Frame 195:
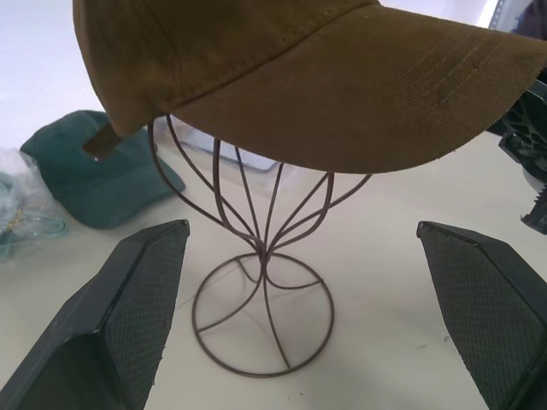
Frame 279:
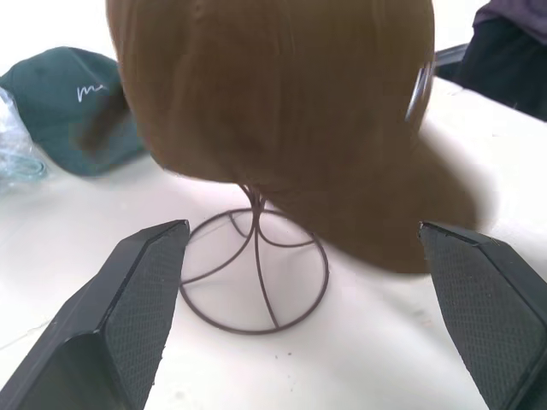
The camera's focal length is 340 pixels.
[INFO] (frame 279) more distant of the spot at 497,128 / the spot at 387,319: the spot at 497,128
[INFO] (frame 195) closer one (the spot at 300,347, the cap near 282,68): the cap near 282,68
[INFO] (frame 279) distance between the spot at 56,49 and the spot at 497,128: 70.4 centimeters
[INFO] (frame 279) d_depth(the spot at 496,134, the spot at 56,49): 13.8 centimeters
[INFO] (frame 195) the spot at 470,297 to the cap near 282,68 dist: 10.8 centimeters
